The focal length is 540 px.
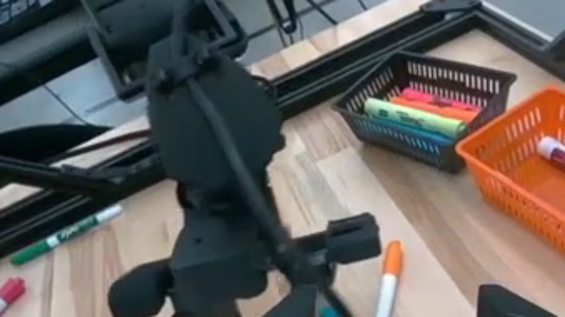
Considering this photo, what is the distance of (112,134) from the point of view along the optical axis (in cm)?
79.7

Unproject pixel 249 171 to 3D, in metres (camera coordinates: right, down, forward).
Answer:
(-0.016, 0.007, 0.276)

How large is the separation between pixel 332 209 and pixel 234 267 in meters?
0.245

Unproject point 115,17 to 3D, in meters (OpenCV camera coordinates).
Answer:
(-0.094, -0.080, 0.332)

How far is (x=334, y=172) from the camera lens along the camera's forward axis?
0.566 meters

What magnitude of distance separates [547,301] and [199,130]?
0.908 ft

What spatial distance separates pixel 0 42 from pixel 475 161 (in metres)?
0.951

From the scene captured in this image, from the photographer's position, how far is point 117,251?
0.595m

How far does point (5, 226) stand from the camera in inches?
27.00

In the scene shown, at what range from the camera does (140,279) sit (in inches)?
14.21

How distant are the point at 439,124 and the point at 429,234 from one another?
11.7 centimetres

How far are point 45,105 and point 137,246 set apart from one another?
55.5cm

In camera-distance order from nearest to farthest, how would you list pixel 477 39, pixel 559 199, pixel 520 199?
pixel 520 199, pixel 559 199, pixel 477 39

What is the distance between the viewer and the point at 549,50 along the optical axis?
21.86 inches

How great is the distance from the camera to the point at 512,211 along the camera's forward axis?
422 mm

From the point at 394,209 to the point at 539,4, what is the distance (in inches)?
86.89

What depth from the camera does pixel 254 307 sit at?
0.466m

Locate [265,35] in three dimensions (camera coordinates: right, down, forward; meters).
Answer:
(-0.074, -0.626, 2.889)

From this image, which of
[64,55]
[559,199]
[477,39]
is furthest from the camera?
[64,55]

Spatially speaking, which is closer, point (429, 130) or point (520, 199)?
point (520, 199)

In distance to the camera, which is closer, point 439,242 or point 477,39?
point 439,242

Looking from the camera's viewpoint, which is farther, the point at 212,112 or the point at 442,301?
the point at 442,301

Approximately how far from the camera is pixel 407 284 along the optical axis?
0.425m
